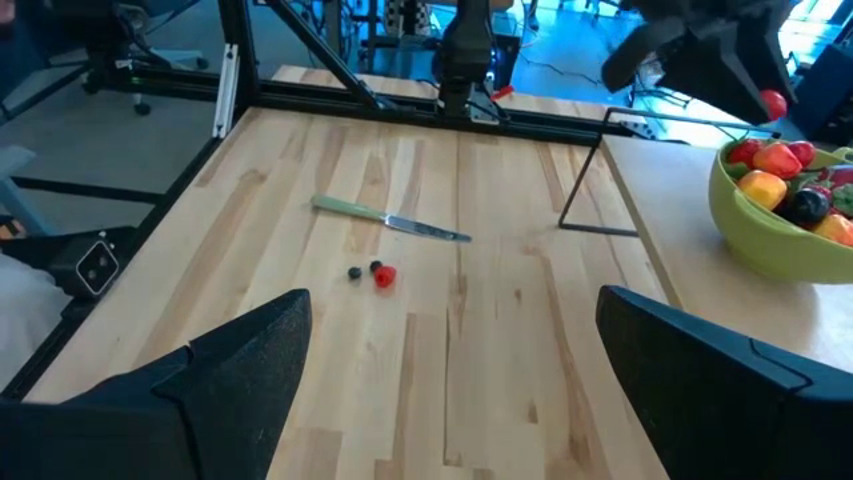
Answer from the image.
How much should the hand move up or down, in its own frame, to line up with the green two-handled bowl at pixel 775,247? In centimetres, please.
Down by 5.7 cm.
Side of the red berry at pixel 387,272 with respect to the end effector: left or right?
left
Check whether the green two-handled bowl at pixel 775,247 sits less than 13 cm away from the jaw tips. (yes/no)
no
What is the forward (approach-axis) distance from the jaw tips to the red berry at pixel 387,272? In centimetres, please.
35.6 cm.
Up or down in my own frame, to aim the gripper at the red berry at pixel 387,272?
Down.
